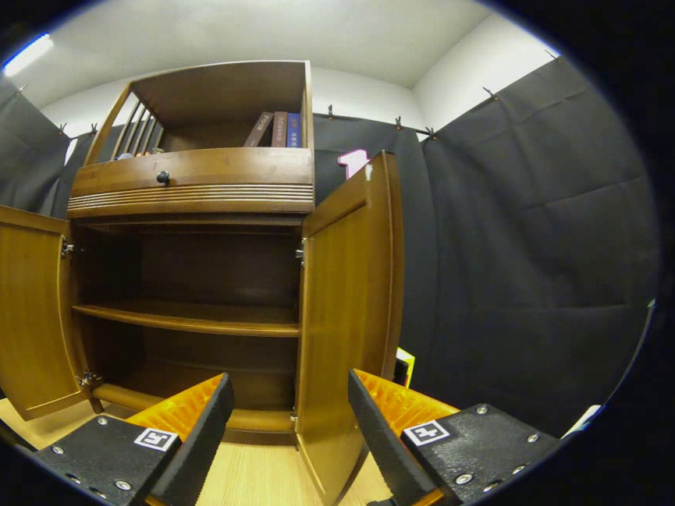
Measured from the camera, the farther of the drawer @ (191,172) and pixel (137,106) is pixel (137,106).
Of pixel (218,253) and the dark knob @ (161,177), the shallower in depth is the dark knob @ (161,177).
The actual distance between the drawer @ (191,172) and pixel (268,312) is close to 16 in.
